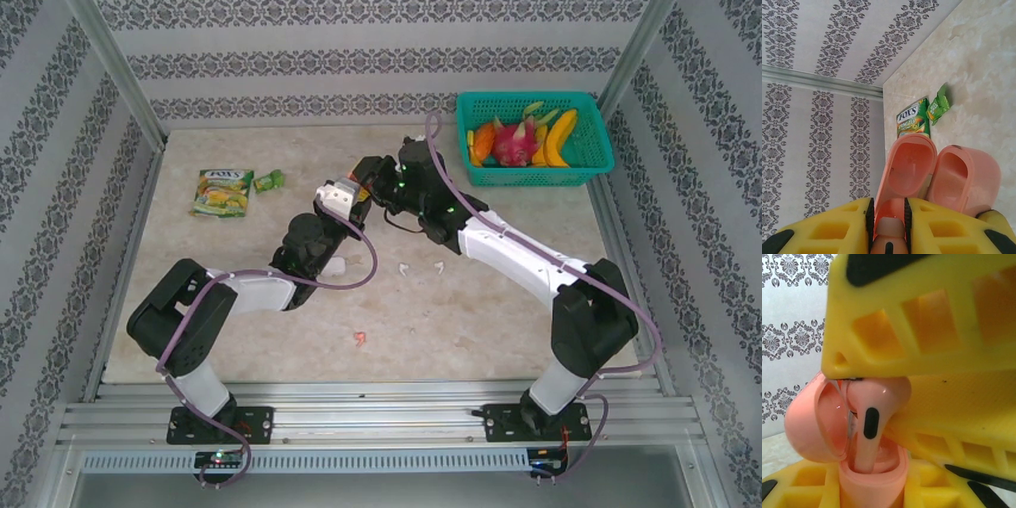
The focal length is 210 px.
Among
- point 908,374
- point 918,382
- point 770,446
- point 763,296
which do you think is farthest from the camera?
point 770,446

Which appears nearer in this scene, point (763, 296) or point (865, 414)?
point (865, 414)

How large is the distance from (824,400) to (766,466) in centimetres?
39.0

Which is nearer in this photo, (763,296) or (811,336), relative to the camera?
(763,296)

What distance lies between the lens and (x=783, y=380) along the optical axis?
0.421m

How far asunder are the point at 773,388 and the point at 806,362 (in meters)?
0.087

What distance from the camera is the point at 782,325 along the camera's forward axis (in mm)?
389

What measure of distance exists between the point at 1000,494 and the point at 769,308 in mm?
494

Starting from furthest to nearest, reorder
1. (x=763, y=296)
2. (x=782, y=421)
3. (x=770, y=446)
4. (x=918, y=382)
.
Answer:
(x=782, y=421) > (x=770, y=446) > (x=763, y=296) > (x=918, y=382)

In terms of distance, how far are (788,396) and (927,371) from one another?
45.9cm

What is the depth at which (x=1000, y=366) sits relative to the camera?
34mm

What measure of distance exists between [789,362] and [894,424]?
415 millimetres

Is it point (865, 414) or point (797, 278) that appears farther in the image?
point (797, 278)

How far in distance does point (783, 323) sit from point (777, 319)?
1.2cm

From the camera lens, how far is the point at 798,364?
429 mm

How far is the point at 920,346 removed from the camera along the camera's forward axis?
0.130ft

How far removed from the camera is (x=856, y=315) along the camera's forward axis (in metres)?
0.037

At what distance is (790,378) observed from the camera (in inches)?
16.85

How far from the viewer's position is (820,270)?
397 millimetres

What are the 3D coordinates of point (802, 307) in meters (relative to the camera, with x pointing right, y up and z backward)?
(-0.172, 0.147, -0.400)

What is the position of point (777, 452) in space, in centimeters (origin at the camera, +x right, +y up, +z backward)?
(-22.3, -14.3, -39.3)

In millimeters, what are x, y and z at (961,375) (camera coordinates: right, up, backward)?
(21, 1, -64)

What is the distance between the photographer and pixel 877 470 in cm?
6.3
